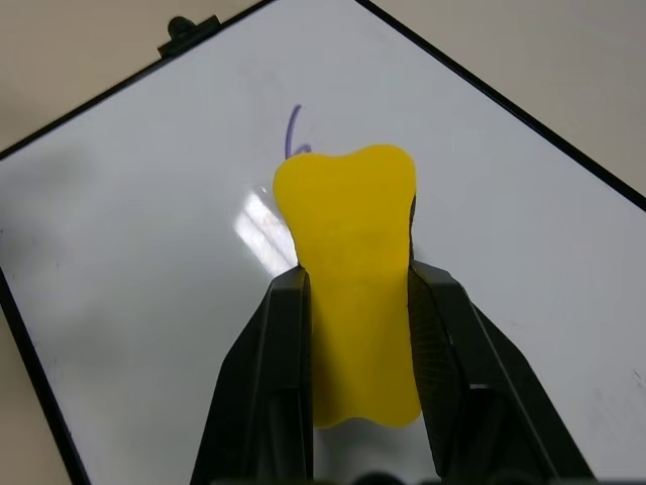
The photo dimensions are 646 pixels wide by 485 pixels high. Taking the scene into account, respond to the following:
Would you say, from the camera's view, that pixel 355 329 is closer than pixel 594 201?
Yes

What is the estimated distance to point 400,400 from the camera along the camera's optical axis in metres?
0.092

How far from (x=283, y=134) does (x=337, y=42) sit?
59 millimetres

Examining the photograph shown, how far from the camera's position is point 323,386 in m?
0.093

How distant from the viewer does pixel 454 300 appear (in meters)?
0.076

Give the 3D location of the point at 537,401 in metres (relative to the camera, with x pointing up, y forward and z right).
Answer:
(-0.025, 0.062, 0.034)

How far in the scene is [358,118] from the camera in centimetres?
16.9

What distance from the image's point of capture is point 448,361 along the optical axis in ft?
0.219

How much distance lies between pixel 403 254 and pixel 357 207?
0.052 feet

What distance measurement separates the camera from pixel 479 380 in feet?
0.204

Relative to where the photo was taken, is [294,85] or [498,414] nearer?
[498,414]

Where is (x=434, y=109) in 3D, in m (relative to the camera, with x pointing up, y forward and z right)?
(0.056, 0.169, 0.049)

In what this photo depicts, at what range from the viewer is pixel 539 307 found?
0.431ft

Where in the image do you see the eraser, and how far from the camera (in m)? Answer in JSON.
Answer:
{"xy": [350, 274], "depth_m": 0.095}

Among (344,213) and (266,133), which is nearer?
(344,213)

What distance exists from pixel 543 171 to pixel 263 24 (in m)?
0.146

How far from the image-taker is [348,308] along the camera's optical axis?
9.4 centimetres
